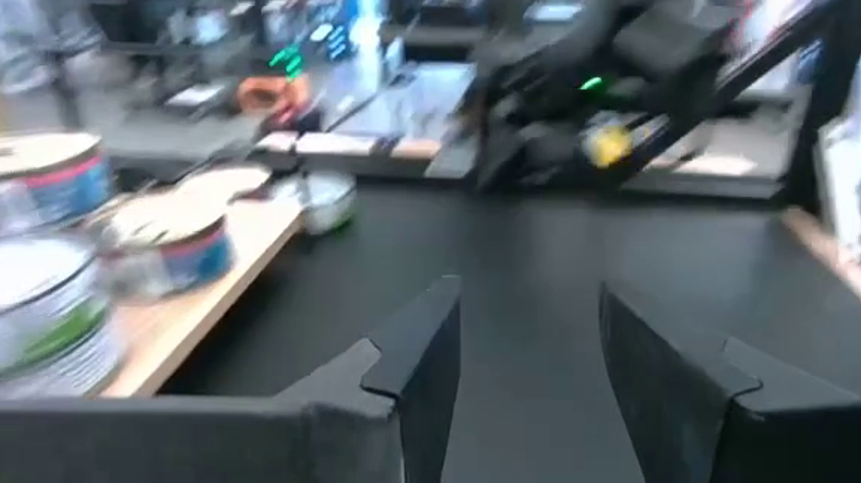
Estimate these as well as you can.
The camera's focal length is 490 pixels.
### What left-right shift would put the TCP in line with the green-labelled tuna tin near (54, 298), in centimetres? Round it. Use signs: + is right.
-20

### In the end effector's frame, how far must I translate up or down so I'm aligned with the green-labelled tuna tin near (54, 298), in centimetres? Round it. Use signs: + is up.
-5

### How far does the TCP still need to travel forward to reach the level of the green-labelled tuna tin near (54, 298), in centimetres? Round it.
9

